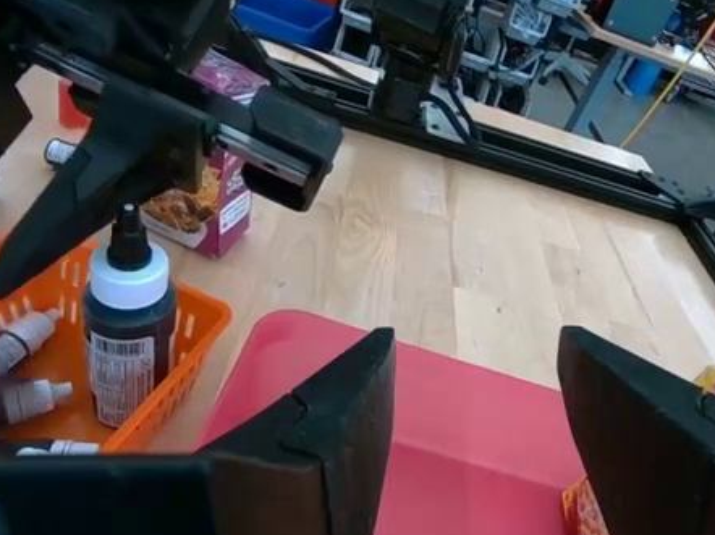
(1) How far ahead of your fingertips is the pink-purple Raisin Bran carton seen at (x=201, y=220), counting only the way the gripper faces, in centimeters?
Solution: about 21.9 centimetres
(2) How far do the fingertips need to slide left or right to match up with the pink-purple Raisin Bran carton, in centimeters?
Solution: 15.3 centimetres to the left
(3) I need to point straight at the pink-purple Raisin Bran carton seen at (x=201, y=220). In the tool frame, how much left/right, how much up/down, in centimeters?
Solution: 15.3 centimetres to the left and 3.8 centimetres down
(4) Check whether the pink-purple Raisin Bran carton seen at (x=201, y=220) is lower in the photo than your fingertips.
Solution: no
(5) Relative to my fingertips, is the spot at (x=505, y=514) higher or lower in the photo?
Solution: lower
